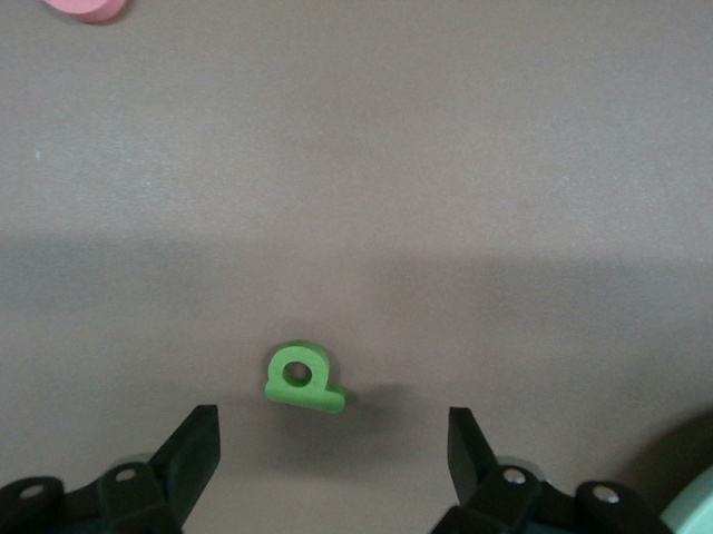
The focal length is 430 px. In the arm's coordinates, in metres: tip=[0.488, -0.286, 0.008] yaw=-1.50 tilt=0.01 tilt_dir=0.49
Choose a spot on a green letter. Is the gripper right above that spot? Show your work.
Green letter: at (302, 377)
Going straight down, the gripper lands at: (335, 416)
Error right in the picture: about -0.014 m
Error up in the picture: about 0.017 m
Picture right, in the arm's axes = (cos(yaw), sin(yaw)) = (cos(-1.50), sin(-1.50)) = (0.071, -0.997)
Picture up, in the arm's axes = (-sin(yaw), cos(yaw)) = (0.997, 0.071)
Move = error right * picture right + error up * picture up = -0.014 * (0.071, -0.997) + 0.017 * (0.997, 0.071) = (0.016, 0.015) m
Goal = tip + move = (0.488, -0.286) + (0.016, 0.015) = (0.504, -0.271) m
Length of the move = sqrt(0.016^2 + 0.015^2) = 0.022 m
Lined up (within 0.02 m)? 0.022 >= 0.02, so no
